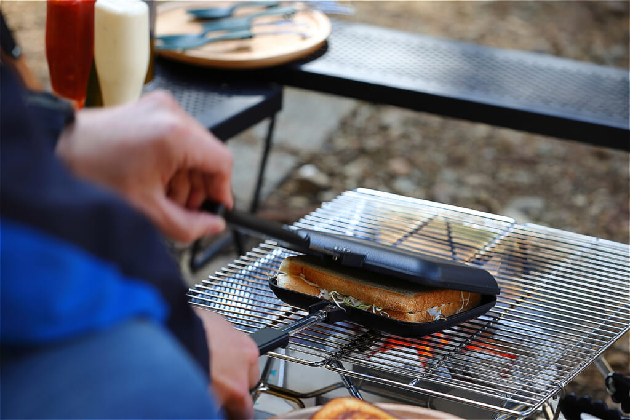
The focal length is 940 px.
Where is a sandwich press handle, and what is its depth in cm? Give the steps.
Location: (259, 227)
Edge pixels: (202, 204), (308, 245)
Size in the image = √((308 - 202)² + (245 - 204)²) = 114 px
Actual size ≈ 6.7 cm
Depth = focal length × actual size / size in the image = 940 × 6.7 / 114 = 55.2 cm
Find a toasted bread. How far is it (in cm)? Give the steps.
Location: (373, 291)
Edge pixels: (279, 270), (475, 306)
Size in the image = √((475 - 279)² + (306 - 270)²) = 199 px
Actual size ≈ 14.2 cm
Depth = focal length × actual size / size in the image = 940 × 14.2 / 199 = 67.1 cm
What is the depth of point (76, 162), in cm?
49.6
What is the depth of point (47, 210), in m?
0.43
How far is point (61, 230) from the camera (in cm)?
43.1
